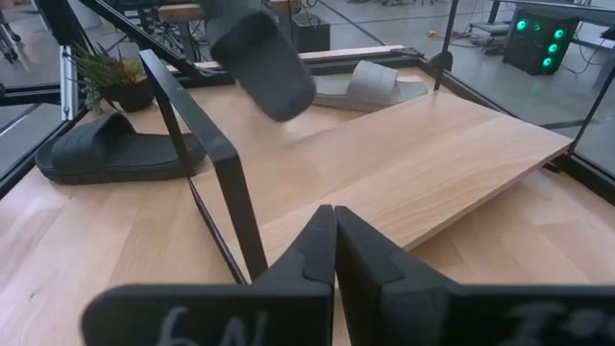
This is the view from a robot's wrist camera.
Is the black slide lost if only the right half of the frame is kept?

yes

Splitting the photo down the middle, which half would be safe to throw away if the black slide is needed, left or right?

right

